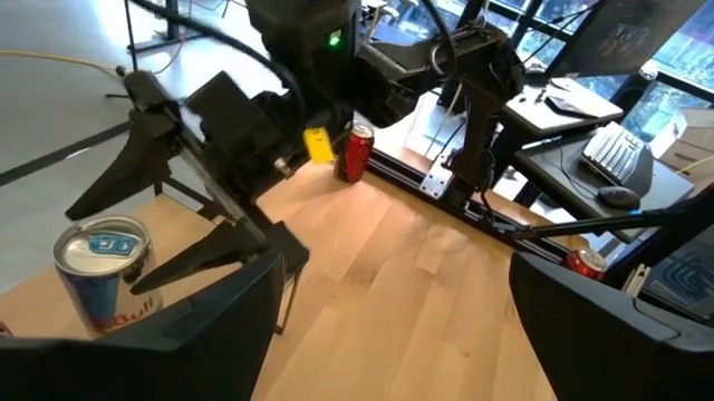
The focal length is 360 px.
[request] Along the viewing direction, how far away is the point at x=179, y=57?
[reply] 2.624 m
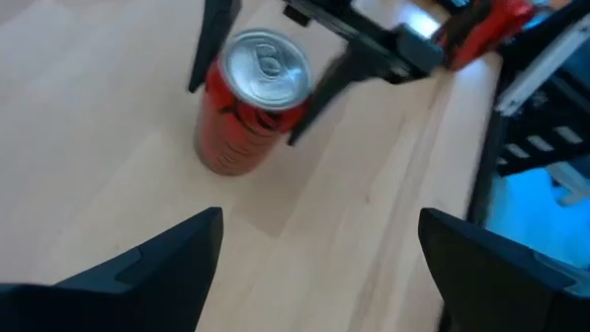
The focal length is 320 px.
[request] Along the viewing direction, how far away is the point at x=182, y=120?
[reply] 0.286 m
